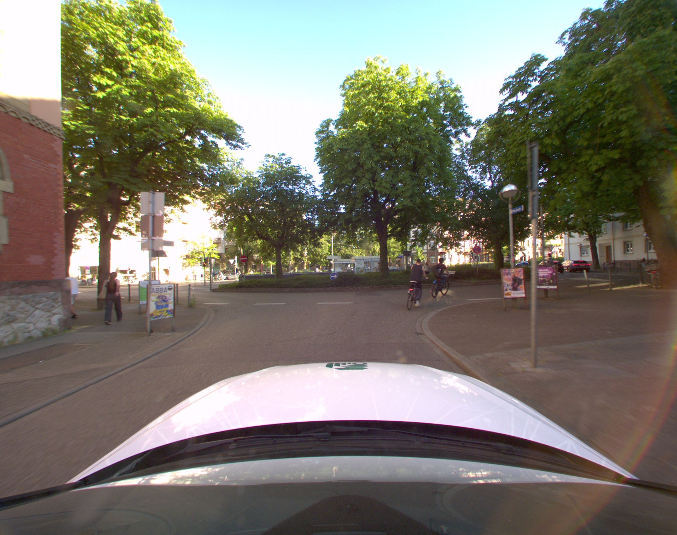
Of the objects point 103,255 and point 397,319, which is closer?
point 397,319

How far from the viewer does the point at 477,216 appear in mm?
20530

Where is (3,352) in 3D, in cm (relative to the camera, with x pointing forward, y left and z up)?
(503, 674, -170)

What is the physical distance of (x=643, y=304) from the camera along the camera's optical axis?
718cm

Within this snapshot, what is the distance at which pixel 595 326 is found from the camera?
5173 mm

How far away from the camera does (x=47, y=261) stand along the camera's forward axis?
21.1 feet

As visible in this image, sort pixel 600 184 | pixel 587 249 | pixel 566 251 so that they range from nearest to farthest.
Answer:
pixel 600 184, pixel 587 249, pixel 566 251

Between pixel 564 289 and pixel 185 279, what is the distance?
2193 inches

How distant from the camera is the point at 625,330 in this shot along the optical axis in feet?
15.7

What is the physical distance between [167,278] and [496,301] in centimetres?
5206

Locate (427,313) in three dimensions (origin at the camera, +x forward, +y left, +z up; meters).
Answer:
(7.87, -2.62, -1.46)

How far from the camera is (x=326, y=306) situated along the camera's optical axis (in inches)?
385

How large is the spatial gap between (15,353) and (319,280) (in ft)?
46.7

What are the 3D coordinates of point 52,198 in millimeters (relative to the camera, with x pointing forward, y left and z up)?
(6567, 7535, 1727)

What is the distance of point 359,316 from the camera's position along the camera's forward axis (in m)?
7.58

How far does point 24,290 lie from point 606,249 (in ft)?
180

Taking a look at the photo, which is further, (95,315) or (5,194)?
(95,315)

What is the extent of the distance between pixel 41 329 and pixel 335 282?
13.4 m

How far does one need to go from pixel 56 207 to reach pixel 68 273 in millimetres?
1734

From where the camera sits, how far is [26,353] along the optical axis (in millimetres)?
4982

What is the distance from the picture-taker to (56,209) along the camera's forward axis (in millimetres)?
6670

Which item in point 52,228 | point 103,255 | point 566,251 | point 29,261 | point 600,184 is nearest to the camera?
point 29,261

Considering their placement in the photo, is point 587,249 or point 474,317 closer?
point 474,317
